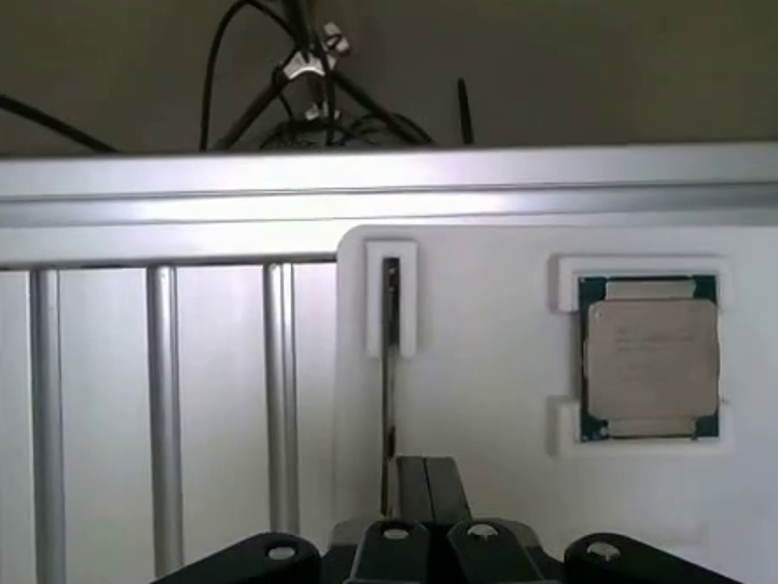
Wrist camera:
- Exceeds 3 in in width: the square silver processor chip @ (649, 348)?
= No.
